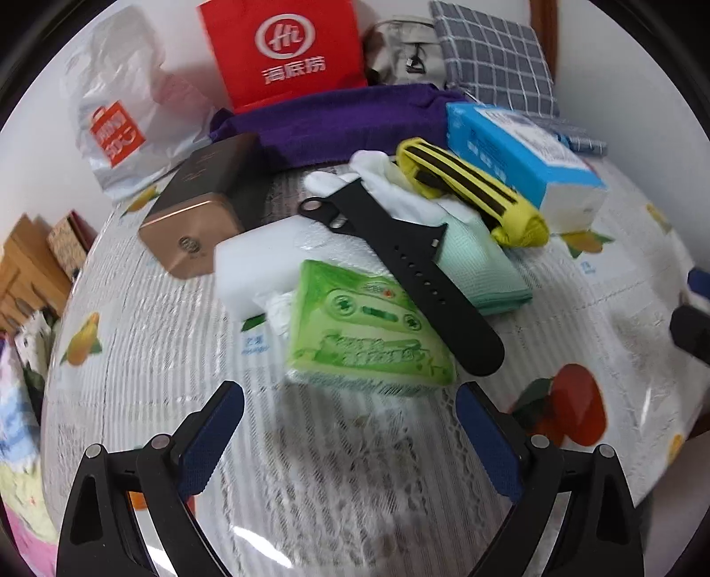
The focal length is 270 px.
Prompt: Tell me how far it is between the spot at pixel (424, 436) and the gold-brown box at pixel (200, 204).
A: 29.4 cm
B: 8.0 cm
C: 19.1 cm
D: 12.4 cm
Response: C

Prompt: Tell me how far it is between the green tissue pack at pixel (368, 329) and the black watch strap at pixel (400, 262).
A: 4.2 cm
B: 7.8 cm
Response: A

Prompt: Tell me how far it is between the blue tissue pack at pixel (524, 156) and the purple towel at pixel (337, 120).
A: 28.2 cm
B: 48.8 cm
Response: A

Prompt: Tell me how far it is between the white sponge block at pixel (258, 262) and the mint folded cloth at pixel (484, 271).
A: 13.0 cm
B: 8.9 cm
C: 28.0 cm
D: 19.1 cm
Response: A

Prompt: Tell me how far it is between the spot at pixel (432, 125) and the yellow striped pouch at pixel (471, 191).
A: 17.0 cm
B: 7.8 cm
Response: A

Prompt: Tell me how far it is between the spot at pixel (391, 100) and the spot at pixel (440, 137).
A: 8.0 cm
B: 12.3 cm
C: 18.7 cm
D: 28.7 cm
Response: C

